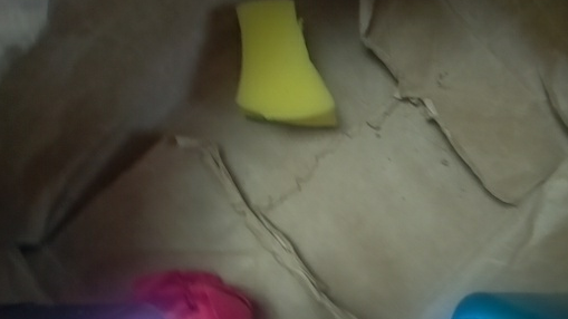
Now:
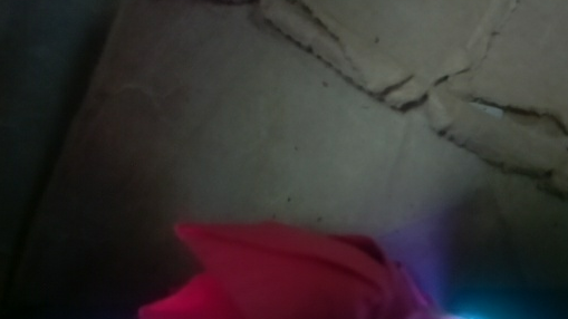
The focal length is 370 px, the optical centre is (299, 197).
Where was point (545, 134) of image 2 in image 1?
[284, 239]
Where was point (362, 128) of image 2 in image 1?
[225, 214]
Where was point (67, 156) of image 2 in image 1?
[115, 183]
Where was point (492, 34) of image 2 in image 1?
[282, 198]
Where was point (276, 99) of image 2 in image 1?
[200, 193]
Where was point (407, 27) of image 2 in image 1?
[255, 185]
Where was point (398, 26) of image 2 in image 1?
[252, 183]
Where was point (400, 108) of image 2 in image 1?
[240, 212]
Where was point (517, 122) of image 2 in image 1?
[277, 231]
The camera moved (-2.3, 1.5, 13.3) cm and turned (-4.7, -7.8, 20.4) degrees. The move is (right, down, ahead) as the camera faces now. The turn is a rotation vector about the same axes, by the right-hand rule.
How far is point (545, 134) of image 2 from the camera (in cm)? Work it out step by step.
In image 1: (284, 239)
Lens distortion: too large to triangulate
Depth by eye ≈ 6.8 cm
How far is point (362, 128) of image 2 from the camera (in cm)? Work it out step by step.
In image 1: (225, 214)
Lens distortion: small
With the camera's turn undone = (225, 214) rotated by (4.7, 7.8, -20.4) degrees = (280, 200)
Disparity in x = 280 − 362 = -82 px
Pixels from centre = 280 − 299 = -19 px
Depth = (focal length × move right − pixels from centre × move ahead) ÷ disparity = (370 × (-2.3) − (-19) × 13.3) ÷ (-82) = (-851 − (-252.7)) ÷ (-82) = -598.3 ÷ (-82) = 7.3 cm
